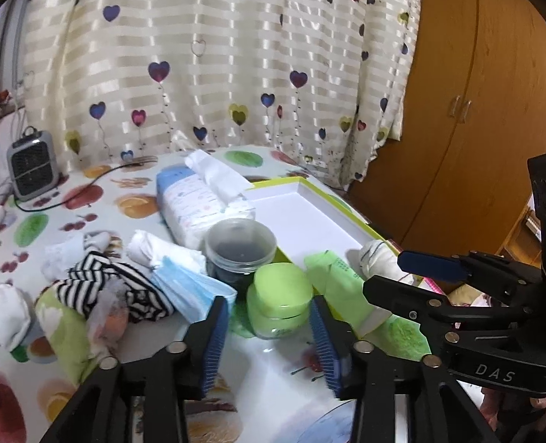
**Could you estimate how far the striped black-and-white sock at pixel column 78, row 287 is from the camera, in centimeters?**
The striped black-and-white sock at pixel column 78, row 287 sits about 14.9 cm away.

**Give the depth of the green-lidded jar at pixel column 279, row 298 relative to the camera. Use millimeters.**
179 mm, roughly.

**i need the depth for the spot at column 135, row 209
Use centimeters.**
Around 32.9 cm.

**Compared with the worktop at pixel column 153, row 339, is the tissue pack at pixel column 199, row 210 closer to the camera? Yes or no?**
No

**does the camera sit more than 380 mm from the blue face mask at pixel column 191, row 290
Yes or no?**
No

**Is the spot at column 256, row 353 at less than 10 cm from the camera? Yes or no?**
No

